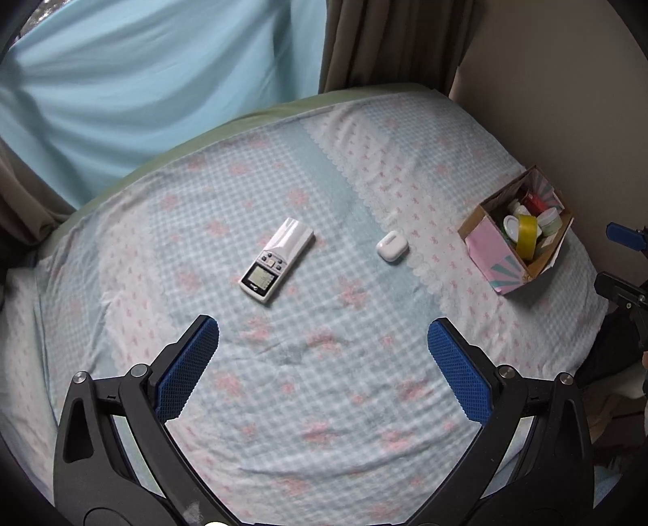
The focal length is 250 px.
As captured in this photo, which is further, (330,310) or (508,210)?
(508,210)

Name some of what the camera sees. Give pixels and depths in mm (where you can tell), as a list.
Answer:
- cardboard box (484,240): 396 mm
- white remote control (277,259): 413 mm
- white earbud case (392,247): 431 mm
- wall (566,80)
- bed (324,405): 320 mm
- yellow tape roll (527,238): 371 mm

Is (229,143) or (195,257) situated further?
(229,143)

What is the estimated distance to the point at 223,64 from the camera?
0.617 meters

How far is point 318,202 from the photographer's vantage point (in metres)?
0.486

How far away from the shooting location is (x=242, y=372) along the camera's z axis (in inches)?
13.39

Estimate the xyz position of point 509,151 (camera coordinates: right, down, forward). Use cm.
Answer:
(74.5, -38.4, 74.6)

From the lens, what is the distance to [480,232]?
0.400 metres

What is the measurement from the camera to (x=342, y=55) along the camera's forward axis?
62.5cm

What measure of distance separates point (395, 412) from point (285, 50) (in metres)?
1.065

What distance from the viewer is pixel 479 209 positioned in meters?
0.381

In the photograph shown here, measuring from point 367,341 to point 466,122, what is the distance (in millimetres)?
745

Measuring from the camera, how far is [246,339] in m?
0.365

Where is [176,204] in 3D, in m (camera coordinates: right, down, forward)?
(-0.326, -0.094, 0.477)

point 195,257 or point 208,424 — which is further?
point 195,257

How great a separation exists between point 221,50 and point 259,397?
93.3 cm

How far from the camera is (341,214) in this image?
0.477 meters

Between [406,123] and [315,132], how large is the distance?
0.862 ft
